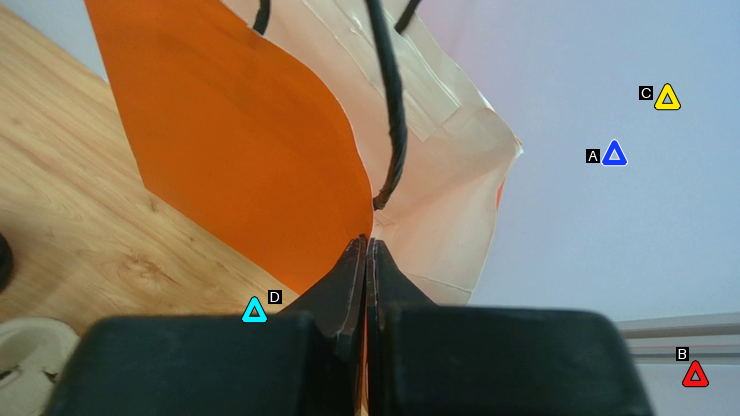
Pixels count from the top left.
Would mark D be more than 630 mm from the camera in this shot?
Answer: No.
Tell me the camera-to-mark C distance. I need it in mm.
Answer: About 235 mm.
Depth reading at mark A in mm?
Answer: About 269 mm.
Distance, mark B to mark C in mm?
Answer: About 249 mm.
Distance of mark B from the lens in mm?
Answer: About 321 mm.
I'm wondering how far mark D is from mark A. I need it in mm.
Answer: About 392 mm.
